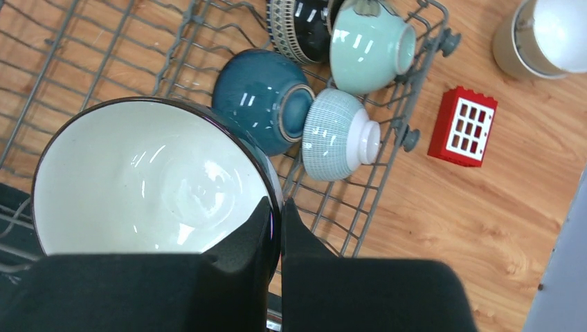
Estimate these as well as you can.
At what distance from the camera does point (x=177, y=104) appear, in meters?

0.122 meters

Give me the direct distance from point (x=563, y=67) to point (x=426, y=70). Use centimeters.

18.0 centimeters

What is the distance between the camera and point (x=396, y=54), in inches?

12.3 inches

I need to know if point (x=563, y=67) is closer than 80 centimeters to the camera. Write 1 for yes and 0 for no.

1

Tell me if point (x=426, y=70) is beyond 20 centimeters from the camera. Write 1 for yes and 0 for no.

1

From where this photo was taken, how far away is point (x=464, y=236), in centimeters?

43.5 centimeters

